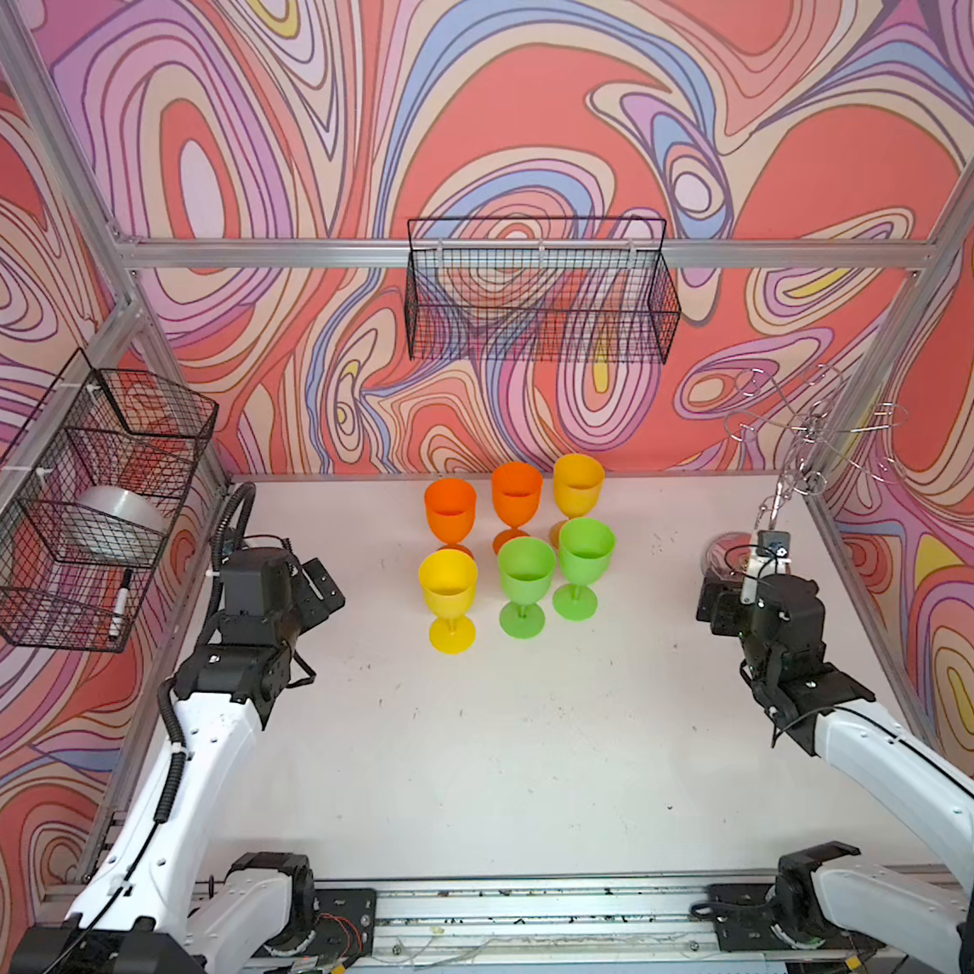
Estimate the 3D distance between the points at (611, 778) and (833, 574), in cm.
56.4
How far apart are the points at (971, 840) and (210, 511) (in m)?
1.227
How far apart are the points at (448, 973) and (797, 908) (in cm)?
39.4
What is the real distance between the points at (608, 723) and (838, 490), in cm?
69.9
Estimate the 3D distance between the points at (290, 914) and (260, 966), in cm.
15.0
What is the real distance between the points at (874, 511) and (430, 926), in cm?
97.9
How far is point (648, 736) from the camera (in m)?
0.901
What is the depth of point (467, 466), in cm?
126.5
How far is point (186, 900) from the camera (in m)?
0.430
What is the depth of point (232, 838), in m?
0.824
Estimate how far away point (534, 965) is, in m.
0.713
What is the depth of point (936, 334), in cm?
96.4
